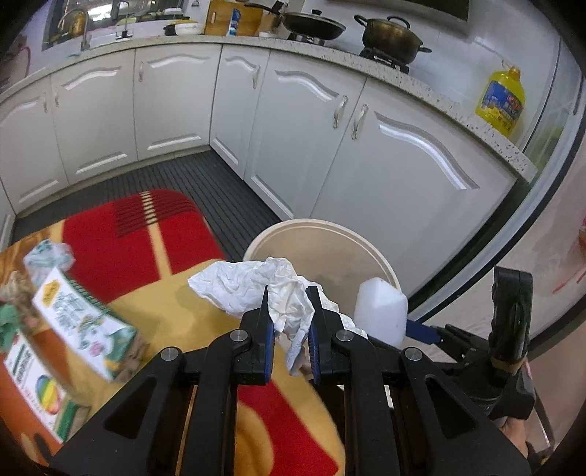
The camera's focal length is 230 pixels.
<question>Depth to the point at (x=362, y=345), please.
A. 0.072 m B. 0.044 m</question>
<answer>A</answer>
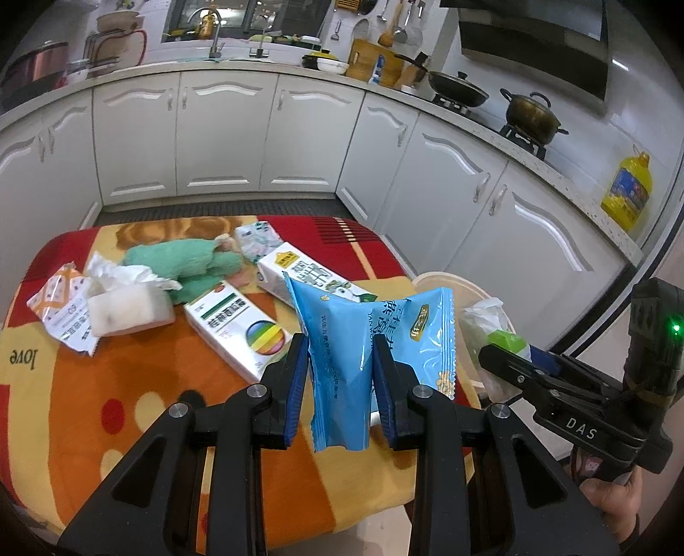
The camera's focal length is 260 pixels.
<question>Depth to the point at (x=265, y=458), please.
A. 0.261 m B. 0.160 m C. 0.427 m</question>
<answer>B</answer>
